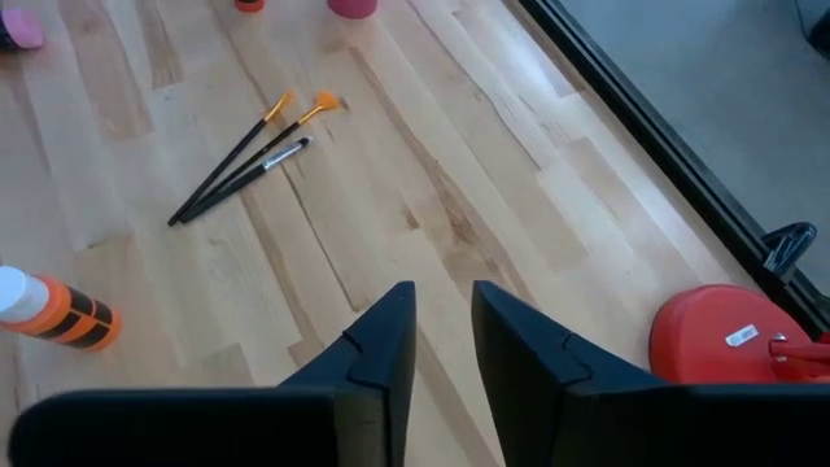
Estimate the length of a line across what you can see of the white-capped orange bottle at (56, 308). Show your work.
Actual size ~ 3.4 cm
Endpoints: (49, 339), (63, 285)
Size in pixels = sqrt((63 - 49)**2 + (339 - 285)**2) = 56 px
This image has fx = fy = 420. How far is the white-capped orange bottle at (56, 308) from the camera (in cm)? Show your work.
Depth = focal length * actual size / size in pixels = 420 * 3.4 / 56 = 25.5 cm
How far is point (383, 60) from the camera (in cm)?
46.2
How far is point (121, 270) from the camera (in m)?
0.330
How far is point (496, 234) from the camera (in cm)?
39.1
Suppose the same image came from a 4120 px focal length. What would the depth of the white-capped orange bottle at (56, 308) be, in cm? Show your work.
Depth = focal length * actual size / size in pixels = 4120 * 3.4 / 56 = 250.1 cm
